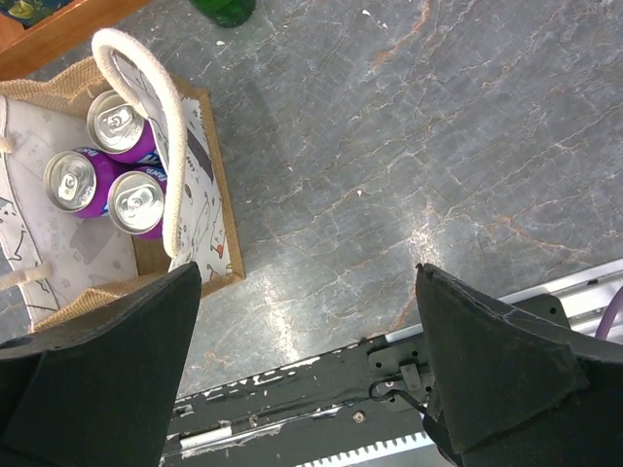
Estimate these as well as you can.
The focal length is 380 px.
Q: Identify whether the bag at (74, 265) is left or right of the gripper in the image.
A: Left
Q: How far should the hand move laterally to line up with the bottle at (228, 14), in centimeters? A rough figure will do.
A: Left by 8cm
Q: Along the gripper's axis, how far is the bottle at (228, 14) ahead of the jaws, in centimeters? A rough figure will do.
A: 34cm
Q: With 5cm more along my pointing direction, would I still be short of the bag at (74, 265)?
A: Yes
